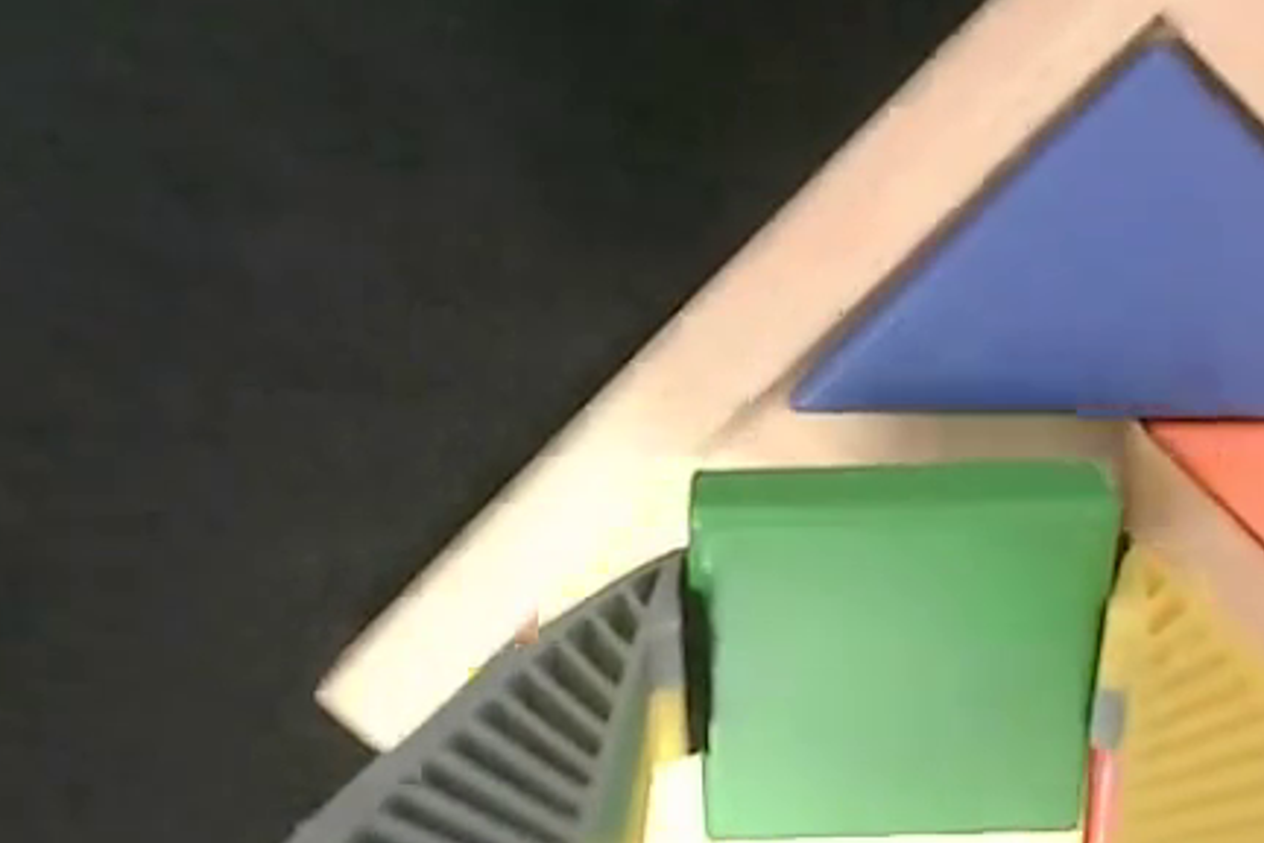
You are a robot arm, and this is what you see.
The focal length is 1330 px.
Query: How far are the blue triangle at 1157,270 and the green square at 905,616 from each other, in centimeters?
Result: ~3.8 cm
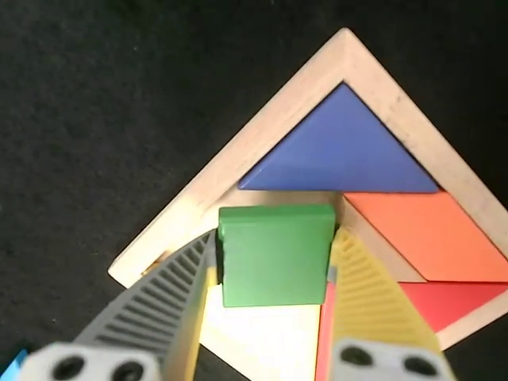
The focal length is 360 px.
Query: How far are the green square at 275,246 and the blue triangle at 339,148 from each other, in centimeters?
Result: ~3.7 cm
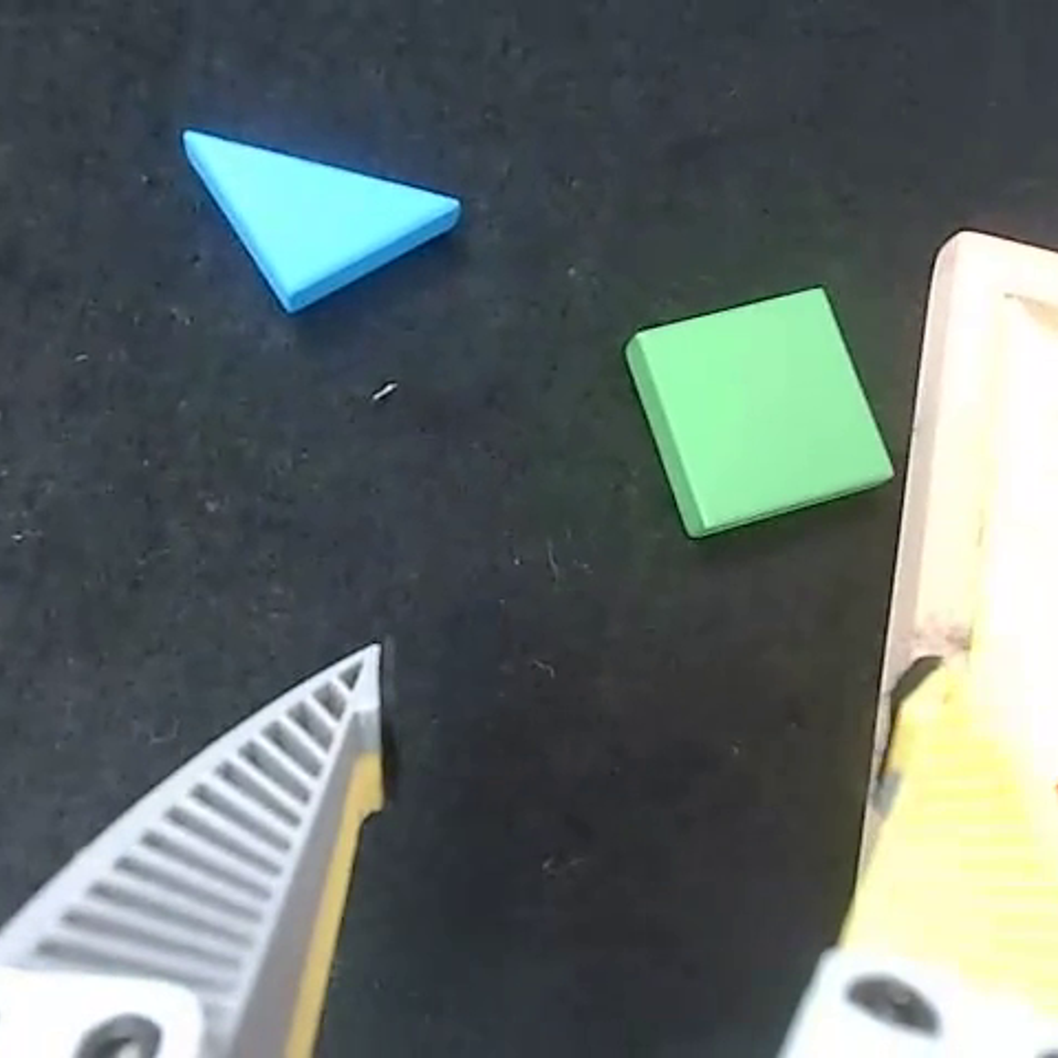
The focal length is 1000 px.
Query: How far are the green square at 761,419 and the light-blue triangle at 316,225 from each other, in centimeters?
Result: ~8.1 cm
